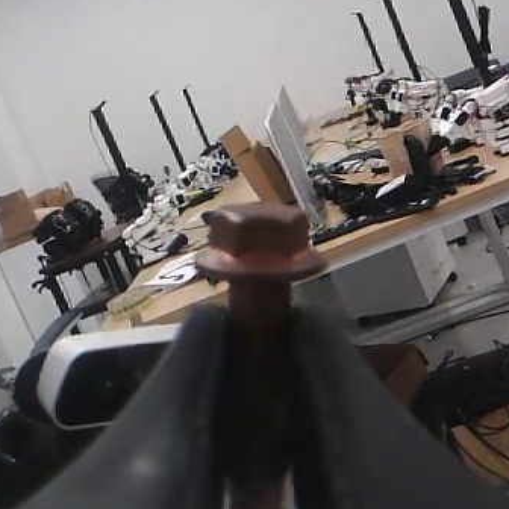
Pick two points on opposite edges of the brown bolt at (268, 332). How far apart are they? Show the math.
True size ≈ 4.0 cm
Opposite edges: (253, 204), (285, 477)
Apparent size = sqrt((285 - 253)^2 + (477 - 204)^2) = 275 px
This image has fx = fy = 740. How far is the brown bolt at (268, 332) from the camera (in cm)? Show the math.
Distance from the camera = focal length * true size / apparent size = 740 * 4.0 / 275 = 10.8 cm
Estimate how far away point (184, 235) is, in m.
2.447
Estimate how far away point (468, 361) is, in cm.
203.2
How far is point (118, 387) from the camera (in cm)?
22.8
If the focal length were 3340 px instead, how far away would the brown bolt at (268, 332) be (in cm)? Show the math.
Distance from the camera = focal length * true size / apparent size = 3340 * 4.0 / 275 = 48.6 cm
